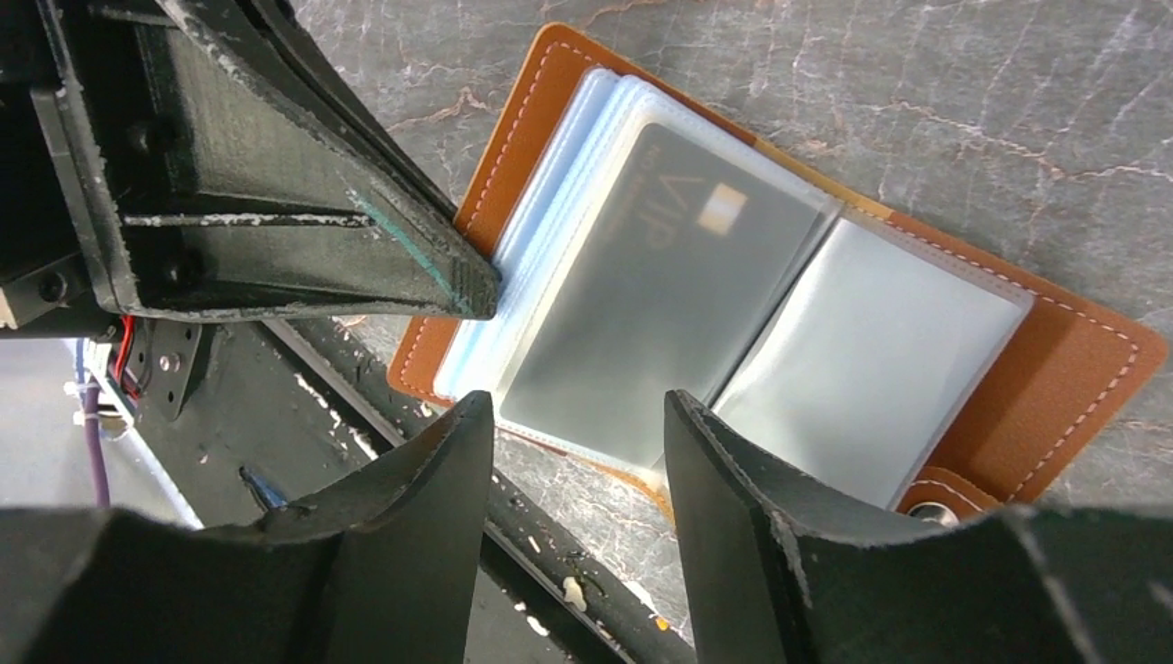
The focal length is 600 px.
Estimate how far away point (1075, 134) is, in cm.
12.9
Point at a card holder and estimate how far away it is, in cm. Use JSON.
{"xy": [1081, 356], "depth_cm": 11.8}
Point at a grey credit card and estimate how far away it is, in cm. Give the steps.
Pixel: (682, 273)
Edge pixels: (595, 450), (734, 164)
Apparent span = √((734 - 595)² + (450 - 164)²) = 318 px
Physical span ≈ 8.4 cm
Distance = focal length · physical span / apparent span = 600 · 8.4 / 318 = 15.8 cm
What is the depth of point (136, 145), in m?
0.124
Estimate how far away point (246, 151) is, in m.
0.131
